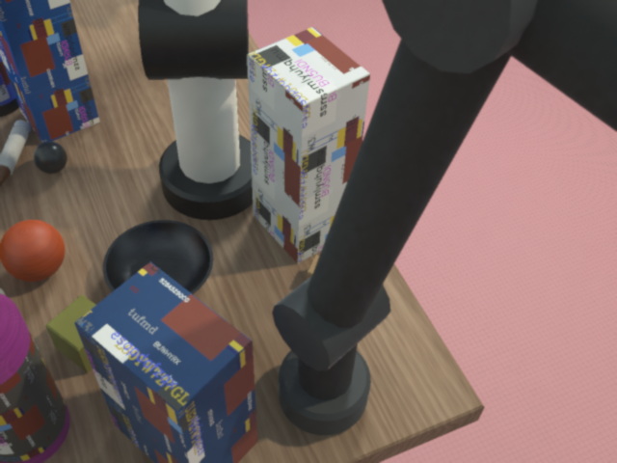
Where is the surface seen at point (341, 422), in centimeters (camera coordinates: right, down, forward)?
(2.6, 15.2, 58.1)

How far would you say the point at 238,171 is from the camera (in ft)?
2.410

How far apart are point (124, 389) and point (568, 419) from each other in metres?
1.141

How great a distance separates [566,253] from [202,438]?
1.354 metres

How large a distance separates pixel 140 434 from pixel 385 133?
33.5 centimetres

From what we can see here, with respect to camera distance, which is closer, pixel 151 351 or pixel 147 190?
pixel 151 351

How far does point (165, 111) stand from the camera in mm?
839

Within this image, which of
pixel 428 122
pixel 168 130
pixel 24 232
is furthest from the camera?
pixel 168 130

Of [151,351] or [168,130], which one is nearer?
[151,351]

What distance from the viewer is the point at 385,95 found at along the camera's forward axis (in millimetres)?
323

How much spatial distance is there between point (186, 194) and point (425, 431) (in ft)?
1.032

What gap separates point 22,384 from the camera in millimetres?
499

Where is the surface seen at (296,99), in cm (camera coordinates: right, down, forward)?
(-0.9, -10.0, 55.7)

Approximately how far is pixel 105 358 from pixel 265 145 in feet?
0.811

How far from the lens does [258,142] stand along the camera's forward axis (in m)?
0.650

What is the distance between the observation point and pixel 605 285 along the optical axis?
161.8 centimetres

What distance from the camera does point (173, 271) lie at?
2.270 ft

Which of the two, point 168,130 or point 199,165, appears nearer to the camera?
point 199,165

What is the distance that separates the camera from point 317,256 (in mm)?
686

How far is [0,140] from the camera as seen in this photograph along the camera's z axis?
80.1cm

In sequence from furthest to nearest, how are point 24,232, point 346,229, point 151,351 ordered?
1. point 24,232
2. point 151,351
3. point 346,229

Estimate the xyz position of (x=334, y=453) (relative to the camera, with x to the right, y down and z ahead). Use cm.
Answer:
(2.1, 17.8, 58.8)

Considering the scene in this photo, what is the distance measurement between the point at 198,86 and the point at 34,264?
0.703 feet
